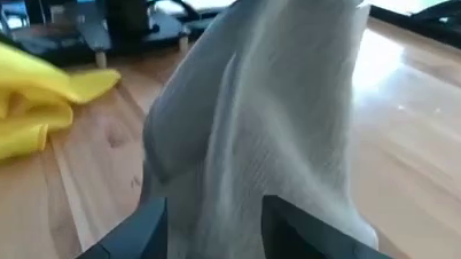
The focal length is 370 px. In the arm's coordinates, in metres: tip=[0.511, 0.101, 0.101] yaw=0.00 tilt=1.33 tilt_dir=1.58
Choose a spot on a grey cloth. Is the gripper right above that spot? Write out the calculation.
Grey cloth: at (284, 94)
Where the gripper would land: below the image
Error right in the image ~ 0.028 m
Error up in the image ~ 0.043 m
Image right, in the arm's axes = (cos(yaw), sin(yaw)) = (cos(0.00), sin(0.00)) = (1.000, 0.000)
Image up, in the arm's axes = (-sin(yaw), cos(yaw)) = (0.000, 1.000)
Move = error right * image right + error up * image up = 0.028 * (1.000, 0.000) + 0.043 * (0.000, 1.000) = (0.028, 0.043) m
New position = tip + move = (0.511, 0.101) + (0.028, 0.043) = (0.539, 0.144) m
Distance to move = sqrt(0.028**2 + 0.043**2) = 0.051 m
Lined up (within 0.02 m)? 0.051 >= 0.02, so no
